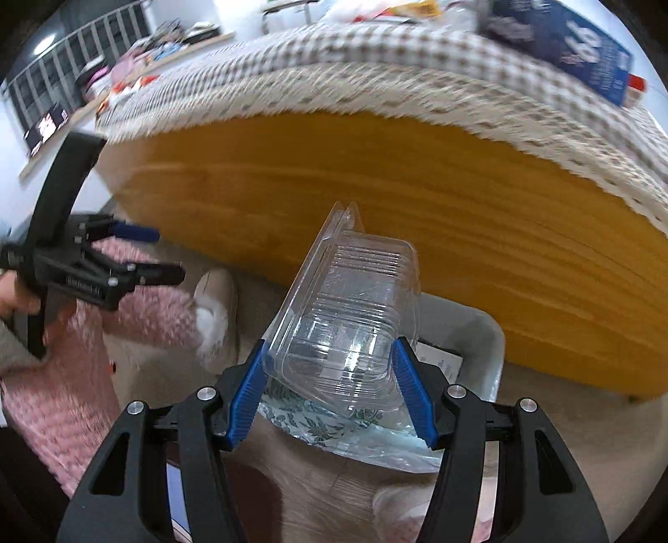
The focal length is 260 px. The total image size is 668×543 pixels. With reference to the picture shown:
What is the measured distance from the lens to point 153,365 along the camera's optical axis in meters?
0.502

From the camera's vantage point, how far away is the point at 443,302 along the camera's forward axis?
0.915 feet

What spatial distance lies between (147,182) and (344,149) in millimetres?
493

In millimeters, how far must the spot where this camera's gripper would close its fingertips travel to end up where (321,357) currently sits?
9

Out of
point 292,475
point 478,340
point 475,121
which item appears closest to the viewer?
point 475,121

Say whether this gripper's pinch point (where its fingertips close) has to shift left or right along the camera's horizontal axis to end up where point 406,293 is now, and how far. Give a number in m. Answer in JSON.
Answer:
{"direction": "right", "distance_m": 0.042}

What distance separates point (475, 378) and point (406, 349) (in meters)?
0.201

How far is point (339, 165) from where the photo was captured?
0.204 meters

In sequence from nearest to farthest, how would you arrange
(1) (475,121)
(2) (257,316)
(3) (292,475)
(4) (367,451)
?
1. (1) (475,121)
2. (4) (367,451)
3. (3) (292,475)
4. (2) (257,316)

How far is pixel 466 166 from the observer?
0.489ft

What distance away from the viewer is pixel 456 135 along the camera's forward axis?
134mm

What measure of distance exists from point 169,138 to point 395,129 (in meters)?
0.307

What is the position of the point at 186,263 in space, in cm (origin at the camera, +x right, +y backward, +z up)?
(-44.3, -68.7, 4.1)

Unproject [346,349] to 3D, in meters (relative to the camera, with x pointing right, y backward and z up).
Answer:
(0.007, -0.131, -0.038)

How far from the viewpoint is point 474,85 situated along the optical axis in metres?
0.101

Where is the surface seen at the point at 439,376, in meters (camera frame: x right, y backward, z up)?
(0.042, -0.089, -0.039)

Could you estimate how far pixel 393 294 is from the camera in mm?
143

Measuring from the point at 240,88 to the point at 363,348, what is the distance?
0.730 feet

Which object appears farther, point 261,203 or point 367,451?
point 261,203

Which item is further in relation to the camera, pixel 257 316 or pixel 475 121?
pixel 257 316

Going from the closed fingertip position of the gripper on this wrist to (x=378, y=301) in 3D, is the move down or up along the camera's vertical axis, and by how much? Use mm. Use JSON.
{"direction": "up", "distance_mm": 23}

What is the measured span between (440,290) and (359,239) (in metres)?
0.158

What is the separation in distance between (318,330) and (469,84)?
167 mm

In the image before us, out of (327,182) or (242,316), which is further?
(242,316)

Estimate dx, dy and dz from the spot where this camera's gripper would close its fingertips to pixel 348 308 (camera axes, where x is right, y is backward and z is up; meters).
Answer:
(0.007, -0.012, 0.019)

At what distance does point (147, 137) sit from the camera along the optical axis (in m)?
0.281

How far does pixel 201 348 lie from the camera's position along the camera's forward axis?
420 millimetres
